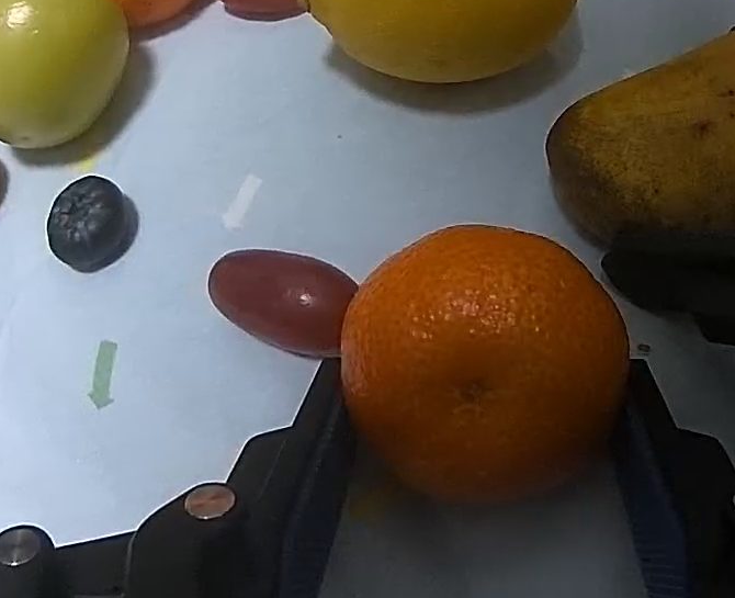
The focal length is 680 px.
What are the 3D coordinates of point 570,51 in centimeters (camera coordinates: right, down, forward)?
(5.1, -6.3, 15.9)

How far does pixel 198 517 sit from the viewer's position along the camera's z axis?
0.267 ft

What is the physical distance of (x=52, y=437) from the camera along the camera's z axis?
0.138m

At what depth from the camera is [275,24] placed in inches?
6.89

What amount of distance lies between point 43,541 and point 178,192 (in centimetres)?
9.8

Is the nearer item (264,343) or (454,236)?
(454,236)

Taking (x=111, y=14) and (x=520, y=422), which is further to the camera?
(x=111, y=14)

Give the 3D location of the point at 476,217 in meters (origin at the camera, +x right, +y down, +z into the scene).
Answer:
(0.024, -0.018, 0.146)

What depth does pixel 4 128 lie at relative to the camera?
5.83 inches

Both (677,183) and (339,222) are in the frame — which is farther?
(339,222)

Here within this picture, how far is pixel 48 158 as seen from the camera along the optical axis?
0.168 meters

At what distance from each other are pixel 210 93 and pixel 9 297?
2.94 inches

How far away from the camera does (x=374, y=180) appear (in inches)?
6.00

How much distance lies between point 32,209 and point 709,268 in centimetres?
16.0

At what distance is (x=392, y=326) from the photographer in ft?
0.330

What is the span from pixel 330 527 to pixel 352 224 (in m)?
0.073

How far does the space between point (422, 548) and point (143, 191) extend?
105 millimetres

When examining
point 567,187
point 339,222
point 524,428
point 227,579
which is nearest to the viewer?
point 227,579

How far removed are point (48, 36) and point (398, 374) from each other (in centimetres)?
11.4

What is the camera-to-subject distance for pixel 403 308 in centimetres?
10.1

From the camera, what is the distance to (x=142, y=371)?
142 mm

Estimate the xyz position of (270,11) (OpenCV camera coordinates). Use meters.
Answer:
(-0.029, -0.078, 0.173)

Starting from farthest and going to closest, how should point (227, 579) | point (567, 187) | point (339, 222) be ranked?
1. point (339, 222)
2. point (567, 187)
3. point (227, 579)
